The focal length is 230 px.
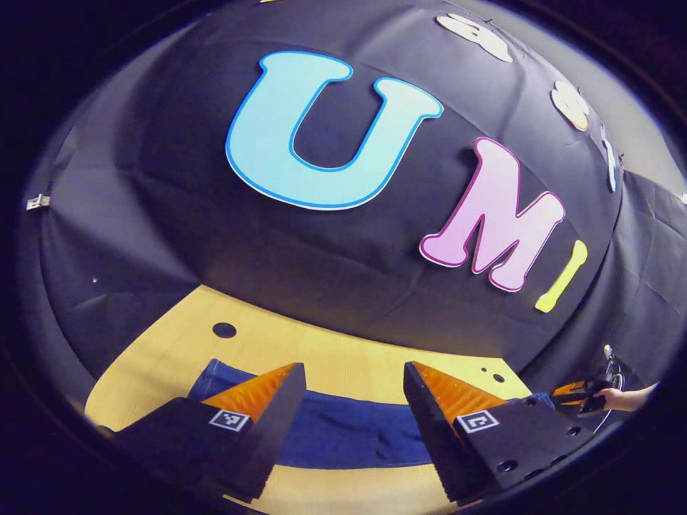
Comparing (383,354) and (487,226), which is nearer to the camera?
(487,226)

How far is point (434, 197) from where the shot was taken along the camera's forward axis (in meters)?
0.369

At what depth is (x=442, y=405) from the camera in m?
0.080

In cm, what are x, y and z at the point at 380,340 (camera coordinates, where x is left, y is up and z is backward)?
(-9.5, -24.7, -56.1)

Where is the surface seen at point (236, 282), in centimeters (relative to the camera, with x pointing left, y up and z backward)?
(24.6, -6.2, -48.1)

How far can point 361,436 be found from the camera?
0.940 ft

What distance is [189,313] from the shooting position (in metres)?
0.420

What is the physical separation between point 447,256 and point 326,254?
23.6 cm

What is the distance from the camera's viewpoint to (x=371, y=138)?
32.0 centimetres

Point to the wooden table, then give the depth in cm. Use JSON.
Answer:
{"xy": [330, 357], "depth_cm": 47.7}

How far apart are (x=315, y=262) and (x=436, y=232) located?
0.239 m

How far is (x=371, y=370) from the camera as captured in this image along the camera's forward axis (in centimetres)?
47.3

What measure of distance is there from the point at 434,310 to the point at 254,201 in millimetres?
472

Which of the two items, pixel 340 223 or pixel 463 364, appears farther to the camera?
pixel 463 364

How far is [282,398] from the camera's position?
10.1 centimetres

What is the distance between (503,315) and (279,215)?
640 millimetres

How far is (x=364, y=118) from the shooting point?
0.306m
